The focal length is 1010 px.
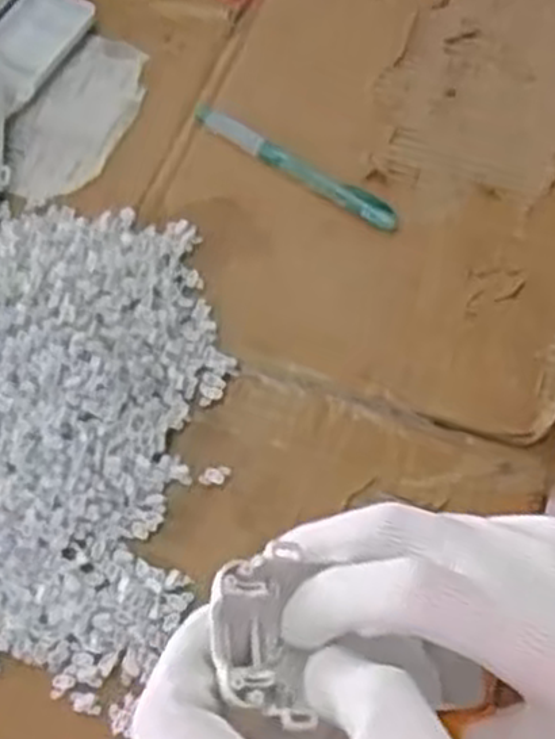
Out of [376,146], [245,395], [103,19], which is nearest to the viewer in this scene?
[245,395]

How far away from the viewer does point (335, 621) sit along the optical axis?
0.965ft

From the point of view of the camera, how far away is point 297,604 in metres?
0.303

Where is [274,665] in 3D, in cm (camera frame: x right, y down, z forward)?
(0.0, 8.8, 30.4)

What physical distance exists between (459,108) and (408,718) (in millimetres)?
370

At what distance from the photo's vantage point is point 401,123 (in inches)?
21.22

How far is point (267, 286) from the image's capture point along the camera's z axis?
0.496 metres

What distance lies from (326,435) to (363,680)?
190 millimetres

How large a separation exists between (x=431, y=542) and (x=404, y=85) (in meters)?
0.321

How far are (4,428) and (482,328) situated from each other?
224 millimetres

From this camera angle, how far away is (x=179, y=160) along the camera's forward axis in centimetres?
53.8

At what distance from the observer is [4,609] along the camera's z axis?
1.432ft

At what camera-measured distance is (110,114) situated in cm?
56.3

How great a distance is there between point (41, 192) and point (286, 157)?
13.1 cm

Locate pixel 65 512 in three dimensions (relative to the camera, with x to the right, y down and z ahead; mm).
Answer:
(-91, 61, 446)

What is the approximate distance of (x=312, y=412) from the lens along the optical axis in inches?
18.41

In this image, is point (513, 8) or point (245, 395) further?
point (513, 8)

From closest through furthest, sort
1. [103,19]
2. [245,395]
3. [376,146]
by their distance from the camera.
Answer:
[245,395]
[376,146]
[103,19]

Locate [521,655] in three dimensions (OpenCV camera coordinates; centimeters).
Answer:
(7.0, 8.2, 28.8)

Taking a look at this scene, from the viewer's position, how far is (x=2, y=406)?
1.511 feet

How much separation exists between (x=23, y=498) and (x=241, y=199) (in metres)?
0.185

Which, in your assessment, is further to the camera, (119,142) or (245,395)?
(119,142)

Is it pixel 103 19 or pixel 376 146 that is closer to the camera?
pixel 376 146
